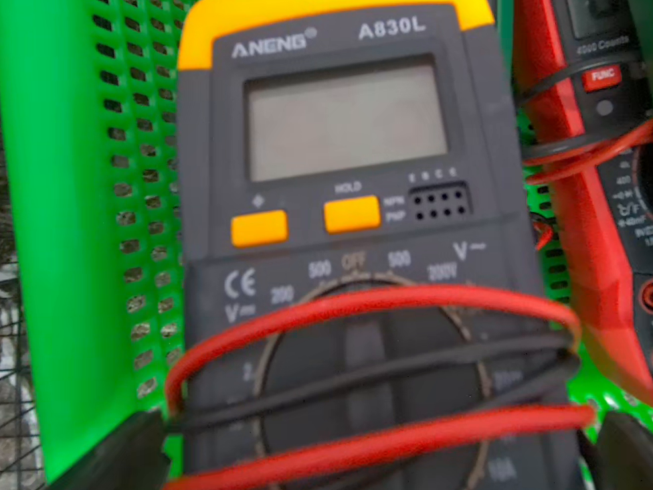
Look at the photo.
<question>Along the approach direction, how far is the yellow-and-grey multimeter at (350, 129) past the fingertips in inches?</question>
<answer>0.9 in.</answer>
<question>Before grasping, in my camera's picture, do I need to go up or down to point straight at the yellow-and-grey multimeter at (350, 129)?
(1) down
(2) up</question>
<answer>2</answer>
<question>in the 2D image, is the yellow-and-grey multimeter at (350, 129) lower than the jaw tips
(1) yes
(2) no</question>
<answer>2</answer>
